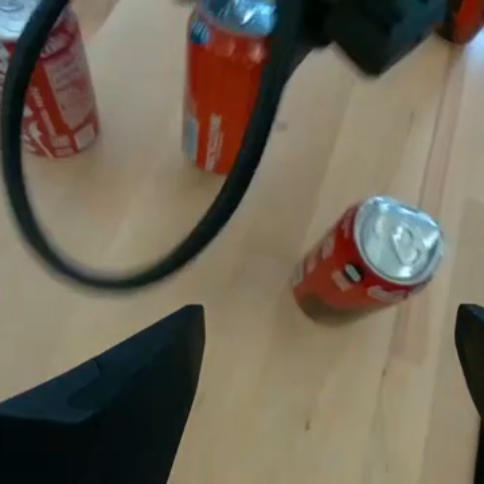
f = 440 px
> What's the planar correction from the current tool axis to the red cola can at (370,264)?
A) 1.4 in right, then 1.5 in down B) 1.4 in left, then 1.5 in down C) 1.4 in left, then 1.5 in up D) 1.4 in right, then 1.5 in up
A)
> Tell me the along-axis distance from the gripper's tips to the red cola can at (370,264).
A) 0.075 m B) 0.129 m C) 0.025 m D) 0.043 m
B)
